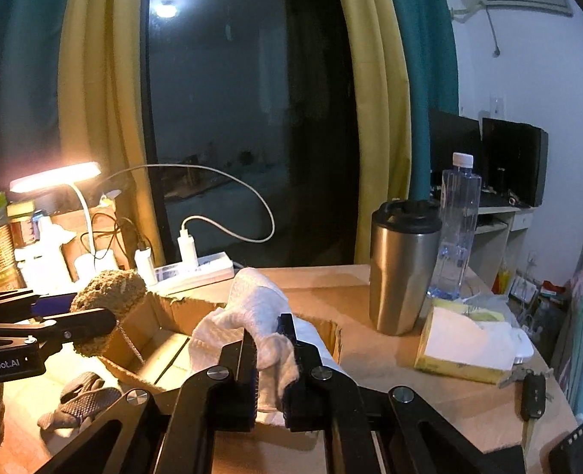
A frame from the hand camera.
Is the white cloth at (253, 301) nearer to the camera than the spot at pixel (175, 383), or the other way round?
the white cloth at (253, 301)
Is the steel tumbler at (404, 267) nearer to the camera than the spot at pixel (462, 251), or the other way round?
the steel tumbler at (404, 267)
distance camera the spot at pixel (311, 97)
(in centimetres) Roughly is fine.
85 centimetres
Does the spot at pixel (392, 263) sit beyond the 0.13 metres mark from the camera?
yes
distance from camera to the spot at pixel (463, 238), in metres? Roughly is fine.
0.33 metres
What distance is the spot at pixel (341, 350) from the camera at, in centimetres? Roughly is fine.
31 centimetres
